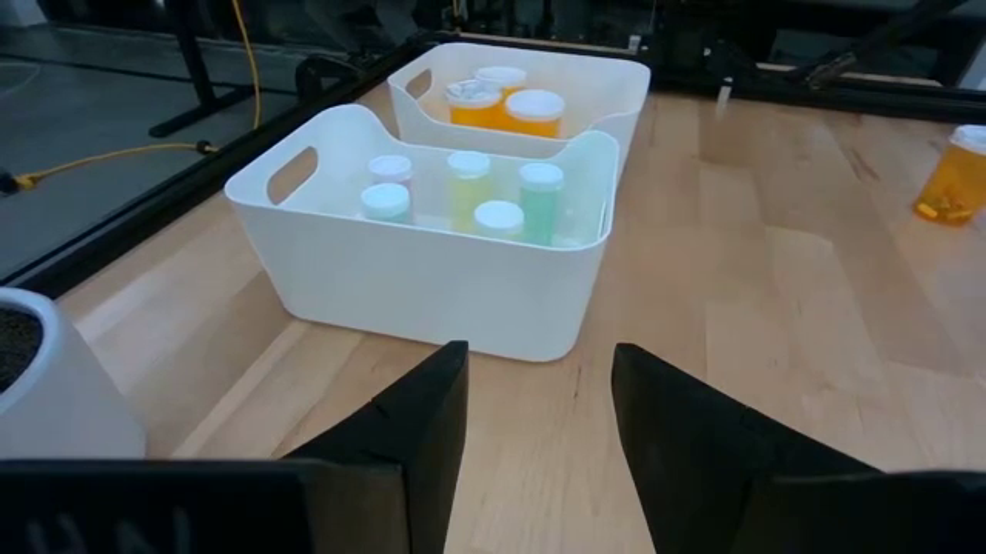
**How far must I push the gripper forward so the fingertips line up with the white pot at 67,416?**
Around 48 millimetres to go.

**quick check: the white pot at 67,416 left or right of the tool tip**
For the white pot at 67,416, it's left.

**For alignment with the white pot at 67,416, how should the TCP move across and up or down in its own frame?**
Go 160 millimetres left and 47 millimetres down.

